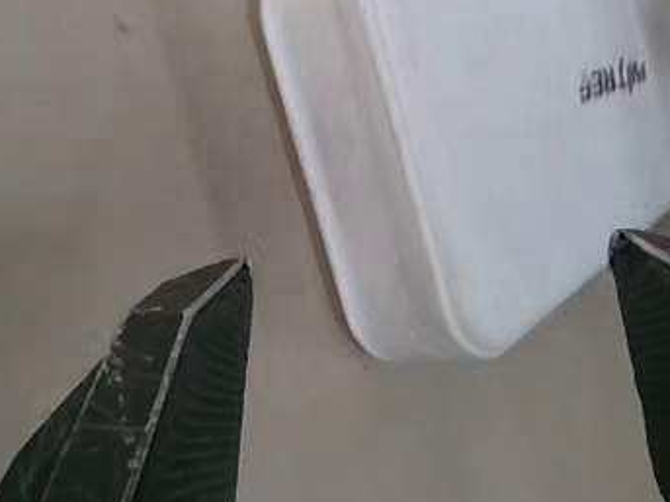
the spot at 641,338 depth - 0.091 m
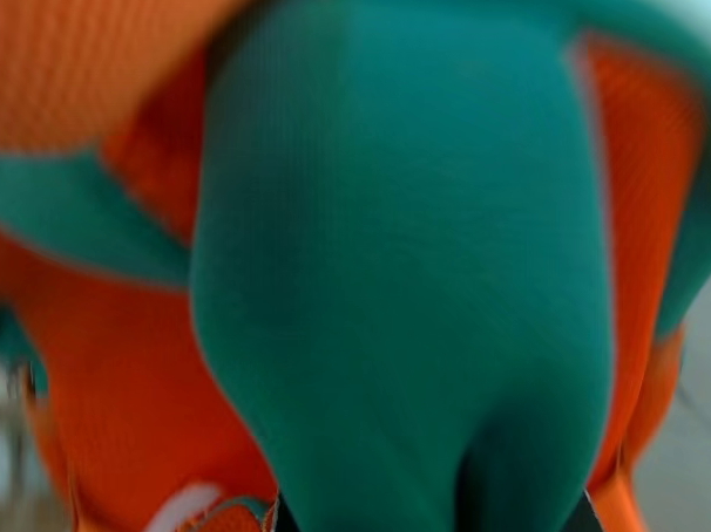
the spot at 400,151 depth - 0.058 m
